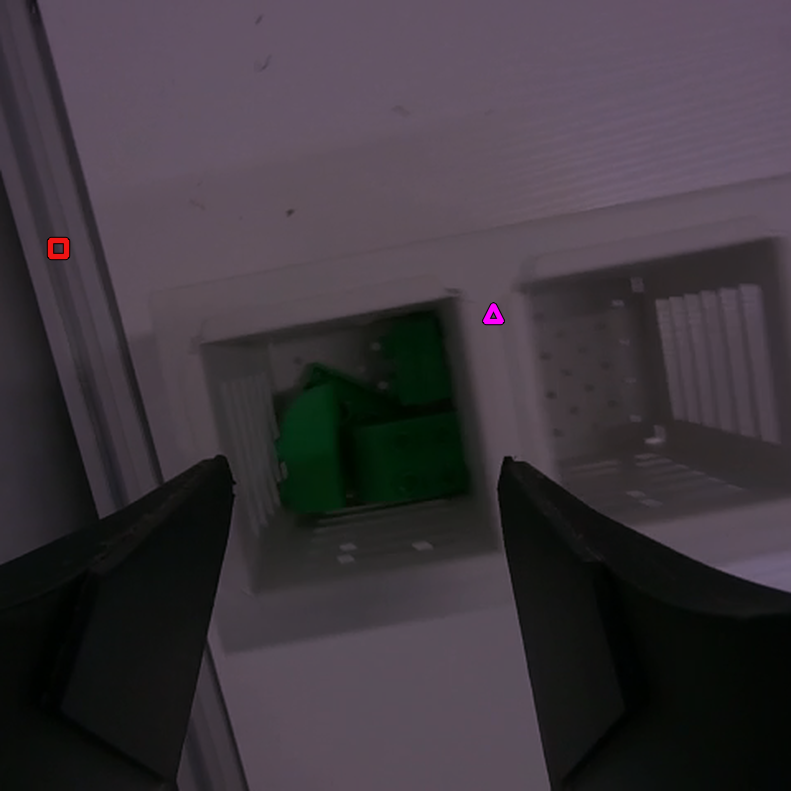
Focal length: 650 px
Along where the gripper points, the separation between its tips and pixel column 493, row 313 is 50 mm.
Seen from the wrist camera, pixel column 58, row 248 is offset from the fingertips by 165 mm to the left.
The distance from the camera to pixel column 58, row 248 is 334 mm.
